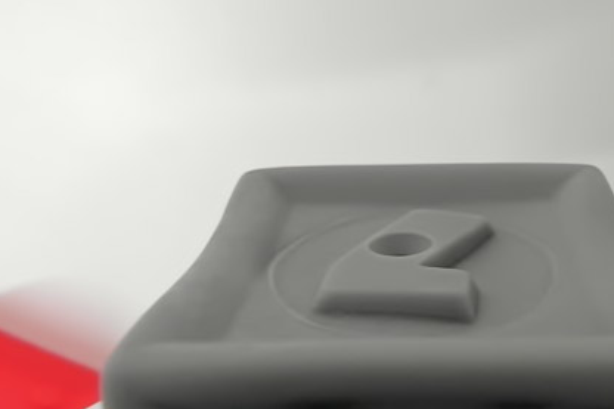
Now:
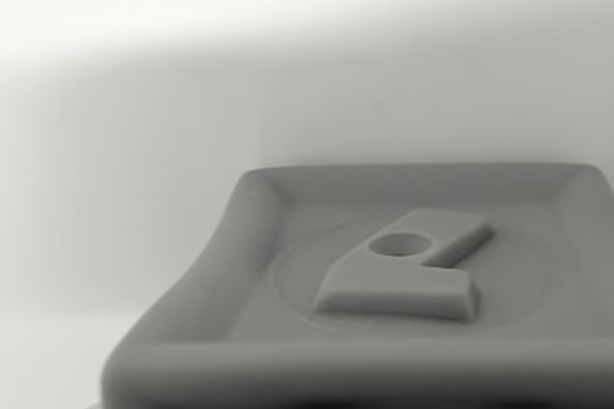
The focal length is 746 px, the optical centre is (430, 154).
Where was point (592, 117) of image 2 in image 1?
out of view
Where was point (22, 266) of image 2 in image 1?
[276, 87]
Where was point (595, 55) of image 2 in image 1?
out of view
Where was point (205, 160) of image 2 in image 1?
[380, 12]
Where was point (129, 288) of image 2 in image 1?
[337, 96]
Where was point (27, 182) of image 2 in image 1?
[279, 35]
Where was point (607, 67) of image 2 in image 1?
out of view
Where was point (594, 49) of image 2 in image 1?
out of view
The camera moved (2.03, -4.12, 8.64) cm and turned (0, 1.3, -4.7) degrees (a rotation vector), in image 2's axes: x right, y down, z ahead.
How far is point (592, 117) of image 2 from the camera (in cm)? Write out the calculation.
In image 1: out of view, so can't triangulate
Depth by eye: about 11.6 cm
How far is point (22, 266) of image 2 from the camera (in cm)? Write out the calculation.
In image 1: (276, 87)
Lens distortion: small
Without the rotation = (276, 87) rotated by (0, -1.3, 4.7) degrees = (264, 74)
Shift in x = 264 - 22 = 242 px
Pixels from centre = 264 - 430 = -166 px
Depth = (focal length * move right - pixels from centre * move ahead) / shift = (746 * 2.03 - (-166) * 8.64) / 242 = (1514.38 - (-1434.24)) / 242 = 2948.62 / 242 = 12.2 cm
